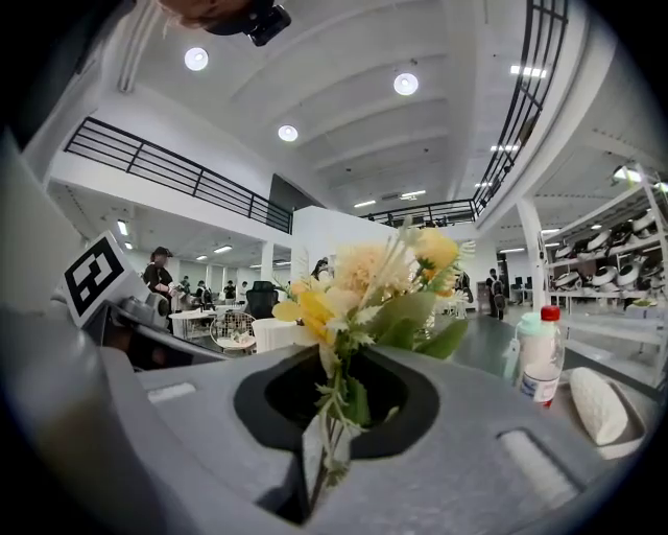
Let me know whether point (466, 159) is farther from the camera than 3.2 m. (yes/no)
Yes
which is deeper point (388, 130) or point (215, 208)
Point (388, 130) is further.
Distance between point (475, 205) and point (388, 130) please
I get 3.79 m.
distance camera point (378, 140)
It's roughly 4.74 m from the lens.
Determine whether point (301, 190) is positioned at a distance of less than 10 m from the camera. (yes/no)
Yes
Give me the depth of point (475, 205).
Point (475, 205) sits about 3.96 m away.
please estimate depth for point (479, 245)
Looks like 4.43 m.
